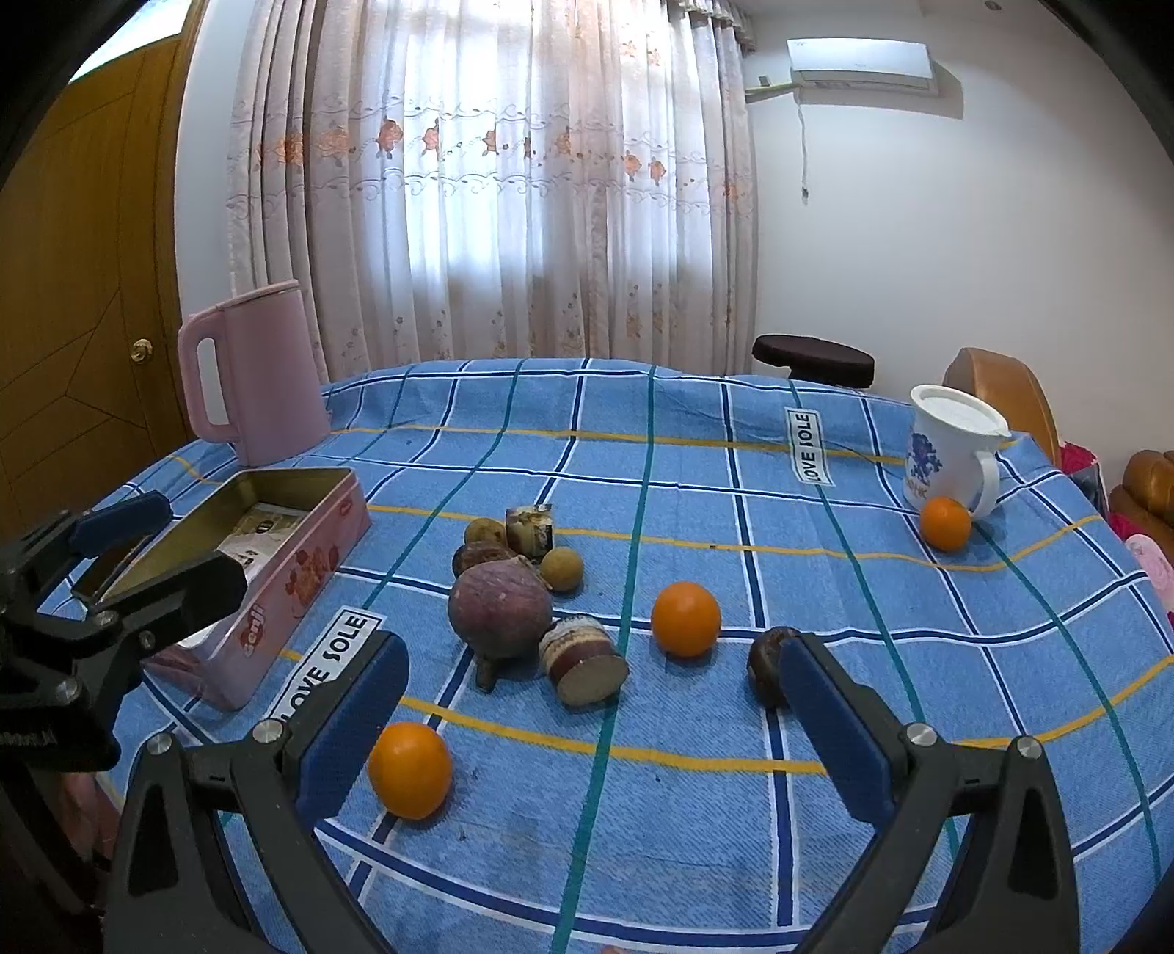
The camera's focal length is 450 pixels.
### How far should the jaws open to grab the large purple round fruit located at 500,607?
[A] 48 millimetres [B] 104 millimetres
A

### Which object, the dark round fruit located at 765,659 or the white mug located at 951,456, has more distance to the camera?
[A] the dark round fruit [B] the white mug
B

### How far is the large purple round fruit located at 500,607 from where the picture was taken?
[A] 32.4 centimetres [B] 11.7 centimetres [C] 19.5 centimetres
C

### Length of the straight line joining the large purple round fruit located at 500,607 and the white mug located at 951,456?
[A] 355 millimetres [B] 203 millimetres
A

